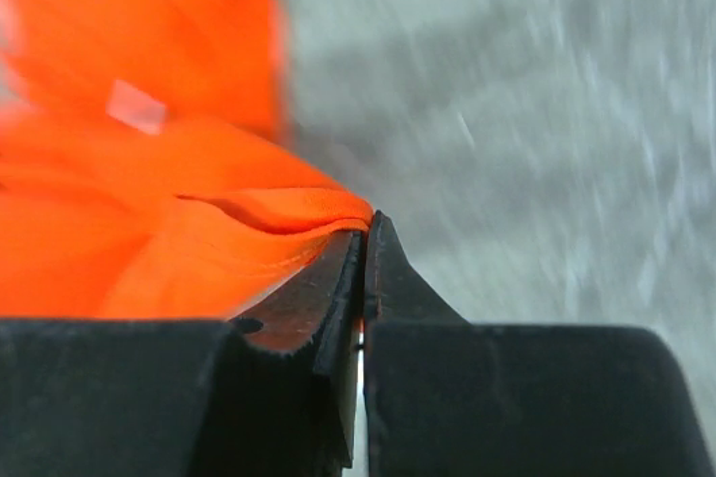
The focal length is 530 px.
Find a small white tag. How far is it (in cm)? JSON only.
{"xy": [137, 107], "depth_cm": 39.4}
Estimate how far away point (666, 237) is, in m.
0.35
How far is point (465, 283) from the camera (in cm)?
37.0
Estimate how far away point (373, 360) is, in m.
0.03
